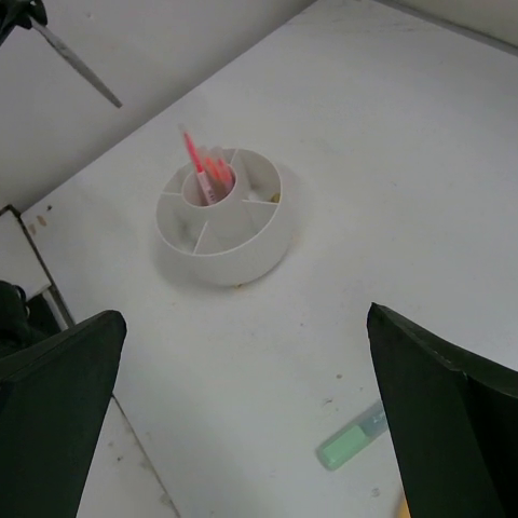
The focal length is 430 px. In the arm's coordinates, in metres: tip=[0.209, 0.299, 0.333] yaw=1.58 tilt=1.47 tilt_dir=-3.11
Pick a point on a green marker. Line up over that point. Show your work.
Green marker: at (369, 426)
Where the gripper would land: (333, 457)
Error right in the picture ≈ 0.036 m
Error up in the picture ≈ 0.026 m
Picture right, in the arm's axes = (cos(yaw), sin(yaw)) = (cos(1.58), sin(1.58)) = (-0.009, 1.000)
Picture up, in the arm's axes = (-sin(yaw), cos(yaw)) = (-1.000, -0.009)
Move = error right × picture right + error up × picture up = 0.036 × (-0.009, 1.000) + 0.026 × (-1.000, -0.009) = (-0.026, 0.036) m
New position = tip + move = (0.209, 0.299) + (-0.026, 0.036) = (0.183, 0.335) m
Distance to move = √((-0.026)² + 0.036²) = 0.044 m
Lined up to begin with (within 0.02 m)? 0.044 ≥ 0.02, so no
